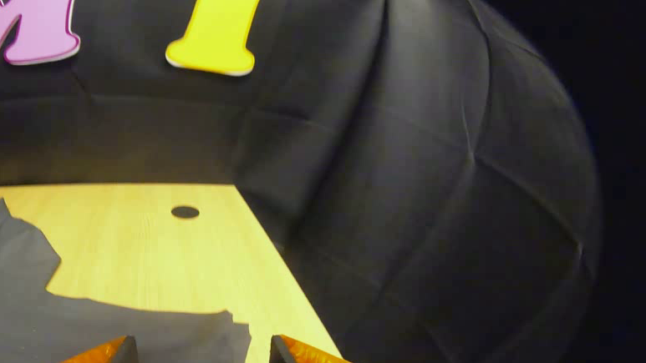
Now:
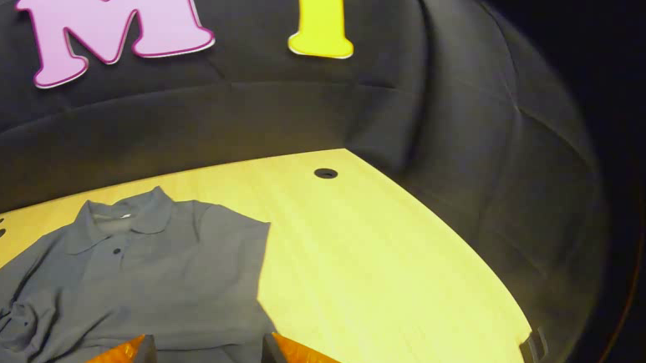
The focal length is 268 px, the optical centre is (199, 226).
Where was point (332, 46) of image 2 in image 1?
[224, 57]
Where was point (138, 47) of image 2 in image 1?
[8, 54]
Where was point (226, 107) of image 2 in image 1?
[86, 121]
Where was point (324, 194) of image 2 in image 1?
[161, 236]
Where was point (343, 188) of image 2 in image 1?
[192, 232]
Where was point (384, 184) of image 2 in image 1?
[250, 232]
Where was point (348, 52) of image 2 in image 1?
[247, 67]
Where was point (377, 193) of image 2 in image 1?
[231, 243]
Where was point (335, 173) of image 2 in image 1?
[196, 213]
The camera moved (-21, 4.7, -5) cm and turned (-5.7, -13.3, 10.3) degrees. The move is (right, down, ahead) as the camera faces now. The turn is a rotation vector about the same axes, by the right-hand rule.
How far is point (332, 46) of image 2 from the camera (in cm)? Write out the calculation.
Same point in image 1: (224, 57)
Lens distortion: too large to triangulate
Depth by eye ≈ 39.1 cm
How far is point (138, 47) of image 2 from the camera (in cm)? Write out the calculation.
Same point in image 1: (8, 54)
Lens distortion: too large to triangulate
Depth by eye ≈ 37.6 cm
